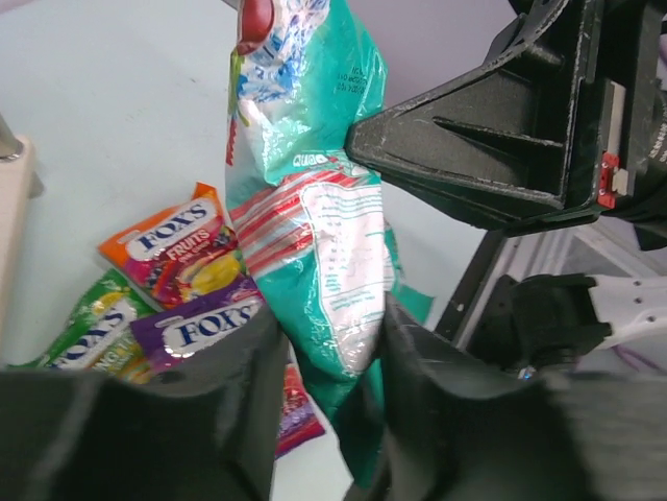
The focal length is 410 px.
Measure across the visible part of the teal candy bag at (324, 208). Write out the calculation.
True span ≈ 5.1 cm
Opposite edges: (233, 226), (382, 198)
Apparent span = sqrt((382 - 233)^2 + (226 - 198)^2) = 152 px
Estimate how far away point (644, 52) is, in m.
0.152
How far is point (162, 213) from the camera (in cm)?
44.0
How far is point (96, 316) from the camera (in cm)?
38.1
